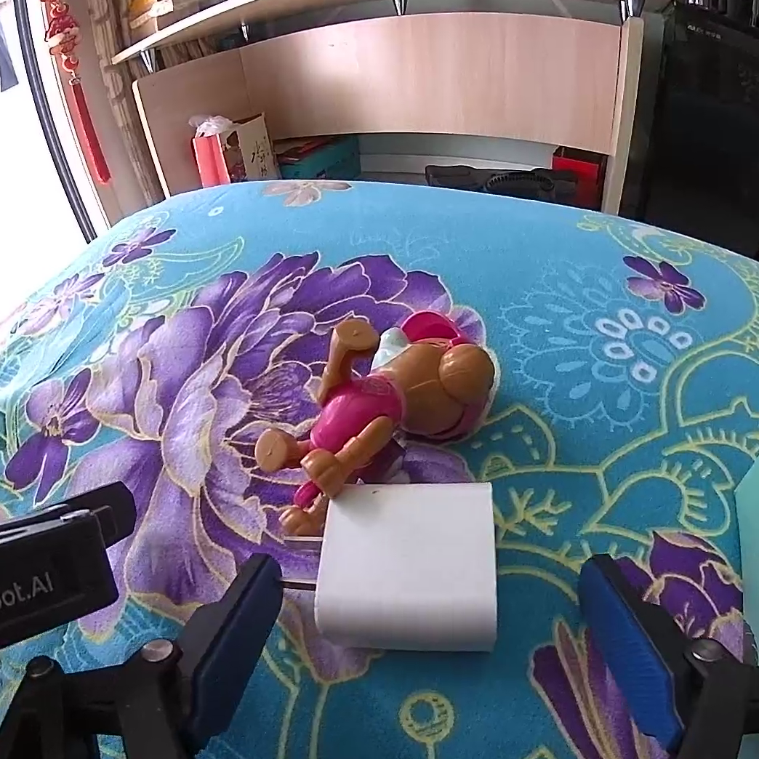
The real-world width of the white charger block at <406, 576> is close to 4.1 cm.
Going straight from the floral blanket at <653, 356> to the white charger block at <406, 576> covers 13.6 cm.
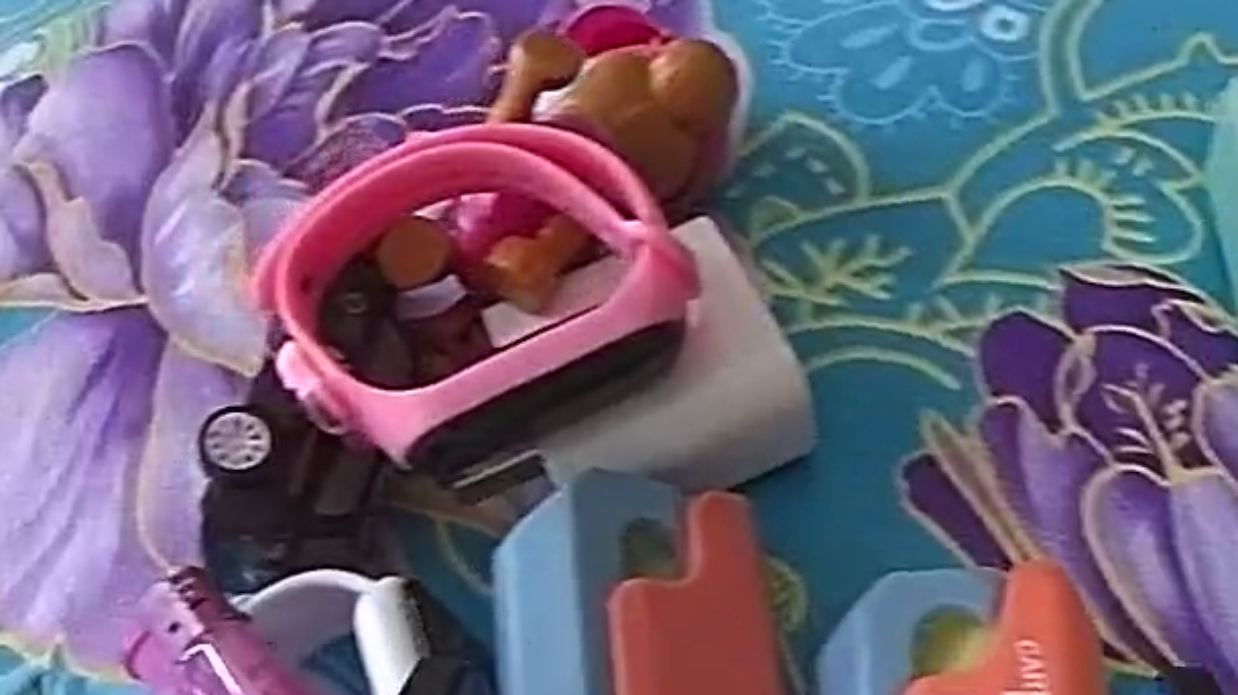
The real-world width of the pink watch is close to 6.0 cm.
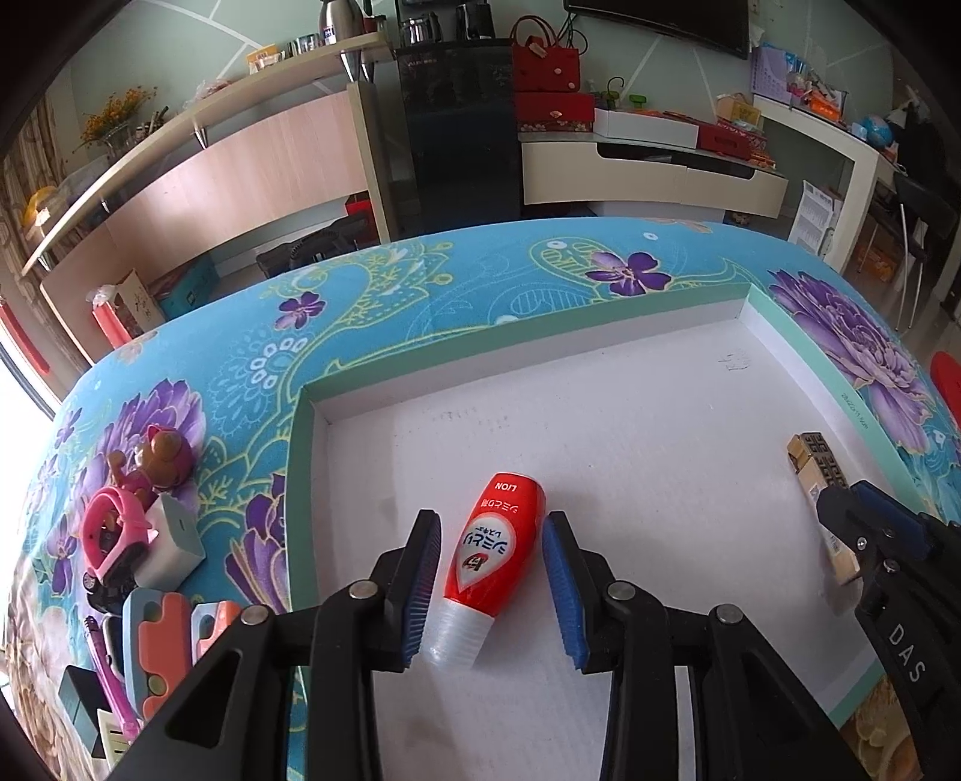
The real-world width of the red tube at <495, 543> is close to 2.3 cm.
